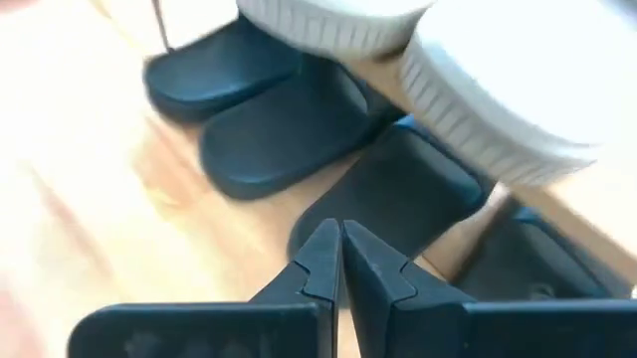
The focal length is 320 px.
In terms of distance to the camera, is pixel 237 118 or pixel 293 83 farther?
pixel 293 83

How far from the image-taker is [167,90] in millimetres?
260

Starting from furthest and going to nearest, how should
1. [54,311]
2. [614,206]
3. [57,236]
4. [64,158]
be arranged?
[64,158]
[57,236]
[54,311]
[614,206]

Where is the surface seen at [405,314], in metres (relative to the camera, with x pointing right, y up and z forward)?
(0.015, -0.024, 0.056)

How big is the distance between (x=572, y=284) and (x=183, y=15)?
445mm

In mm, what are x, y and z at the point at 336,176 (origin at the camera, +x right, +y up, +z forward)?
(16, 1, 278)

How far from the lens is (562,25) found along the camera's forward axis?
5.65 inches

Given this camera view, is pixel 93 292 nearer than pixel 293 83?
Yes

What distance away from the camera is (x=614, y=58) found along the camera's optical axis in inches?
5.40

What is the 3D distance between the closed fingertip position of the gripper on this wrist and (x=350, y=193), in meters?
0.139

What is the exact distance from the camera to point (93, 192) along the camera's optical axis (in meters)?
0.242

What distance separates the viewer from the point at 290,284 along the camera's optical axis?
0.205 ft

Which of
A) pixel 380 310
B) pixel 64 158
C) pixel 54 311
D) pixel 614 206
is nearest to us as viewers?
pixel 380 310

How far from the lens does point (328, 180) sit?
0.277 meters

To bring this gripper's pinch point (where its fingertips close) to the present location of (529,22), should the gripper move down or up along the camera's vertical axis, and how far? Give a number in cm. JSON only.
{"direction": "up", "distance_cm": 8.7}

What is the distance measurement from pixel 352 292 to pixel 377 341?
0.021m

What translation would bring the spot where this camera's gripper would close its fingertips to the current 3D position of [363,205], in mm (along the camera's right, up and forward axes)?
(24, -2, 133)

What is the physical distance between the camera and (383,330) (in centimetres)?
6.7

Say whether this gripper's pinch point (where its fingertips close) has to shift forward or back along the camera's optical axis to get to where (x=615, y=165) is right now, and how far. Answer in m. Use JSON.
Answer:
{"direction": "forward", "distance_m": 0.020}

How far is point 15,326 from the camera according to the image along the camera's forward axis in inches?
7.63

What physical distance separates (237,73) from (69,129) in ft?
0.483

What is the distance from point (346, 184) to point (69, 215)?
20.4 cm

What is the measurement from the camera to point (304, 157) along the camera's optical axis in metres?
0.256

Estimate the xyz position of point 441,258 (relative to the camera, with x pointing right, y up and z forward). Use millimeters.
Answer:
(98, -64, 256)

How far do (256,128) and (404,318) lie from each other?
22.4 cm

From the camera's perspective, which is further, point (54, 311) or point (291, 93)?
point (291, 93)

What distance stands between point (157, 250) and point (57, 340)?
0.240 feet
